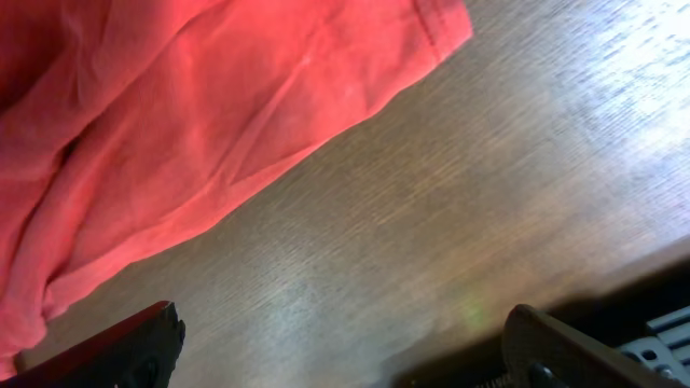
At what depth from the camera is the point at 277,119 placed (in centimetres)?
16.2

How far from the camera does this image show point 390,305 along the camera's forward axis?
0.760 ft

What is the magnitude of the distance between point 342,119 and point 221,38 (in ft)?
0.196

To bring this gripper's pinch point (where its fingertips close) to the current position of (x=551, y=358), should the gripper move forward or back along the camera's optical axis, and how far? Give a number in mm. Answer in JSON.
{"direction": "back", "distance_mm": 20}

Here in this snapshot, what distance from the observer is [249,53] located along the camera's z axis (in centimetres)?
14.4

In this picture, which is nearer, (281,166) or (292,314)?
(281,166)

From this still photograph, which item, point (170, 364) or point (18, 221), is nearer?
point (170, 364)

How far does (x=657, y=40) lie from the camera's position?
138 millimetres

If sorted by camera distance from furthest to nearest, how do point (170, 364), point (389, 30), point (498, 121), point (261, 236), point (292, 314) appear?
1. point (292, 314)
2. point (261, 236)
3. point (498, 121)
4. point (389, 30)
5. point (170, 364)

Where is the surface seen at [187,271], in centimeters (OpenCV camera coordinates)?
(-10.3, 5.2, 23.2)

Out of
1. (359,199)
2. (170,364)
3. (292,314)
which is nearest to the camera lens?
(170,364)

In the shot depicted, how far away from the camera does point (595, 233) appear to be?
0.188 metres

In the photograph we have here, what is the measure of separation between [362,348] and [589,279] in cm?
15.6

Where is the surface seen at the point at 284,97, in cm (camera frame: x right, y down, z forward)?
(-2.6, -4.3, 15.7)

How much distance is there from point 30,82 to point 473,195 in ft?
0.705

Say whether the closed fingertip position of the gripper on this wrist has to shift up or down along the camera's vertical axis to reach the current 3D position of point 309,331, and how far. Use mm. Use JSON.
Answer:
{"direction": "down", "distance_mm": 66}

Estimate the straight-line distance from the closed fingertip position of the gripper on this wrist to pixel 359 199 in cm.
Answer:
10.1

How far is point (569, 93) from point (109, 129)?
204 mm

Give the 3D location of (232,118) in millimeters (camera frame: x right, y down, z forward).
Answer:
(-50, -34, 160)

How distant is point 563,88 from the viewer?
15.1cm

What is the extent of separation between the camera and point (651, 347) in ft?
0.613

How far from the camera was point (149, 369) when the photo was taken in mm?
81

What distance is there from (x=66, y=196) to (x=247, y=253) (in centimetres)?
9.9

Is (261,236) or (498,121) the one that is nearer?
(498,121)

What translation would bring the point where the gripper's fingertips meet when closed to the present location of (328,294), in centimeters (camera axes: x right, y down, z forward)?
(-0.9, 3.3, 13.7)

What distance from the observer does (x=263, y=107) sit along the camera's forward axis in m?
0.159

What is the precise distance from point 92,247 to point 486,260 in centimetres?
22.9
